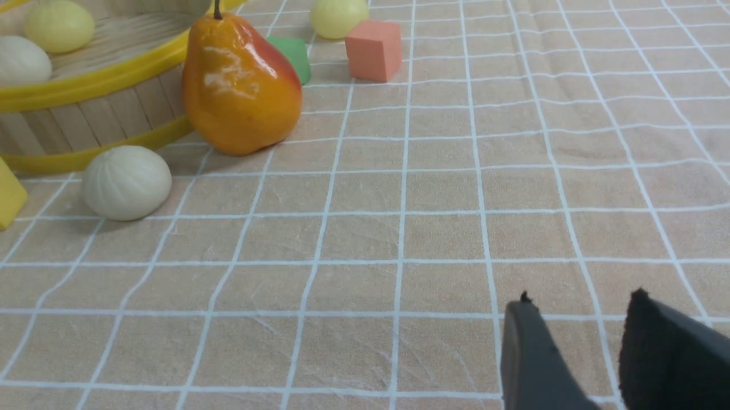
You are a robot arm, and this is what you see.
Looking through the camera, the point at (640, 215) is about 11.9 inches away.
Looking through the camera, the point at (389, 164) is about 14.2 inches away.
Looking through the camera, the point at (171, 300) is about 11.4 inches away.
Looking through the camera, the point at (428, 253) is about 11.7 inches away.
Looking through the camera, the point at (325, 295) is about 11.1 inches away.
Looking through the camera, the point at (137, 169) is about 13.0 inches away.
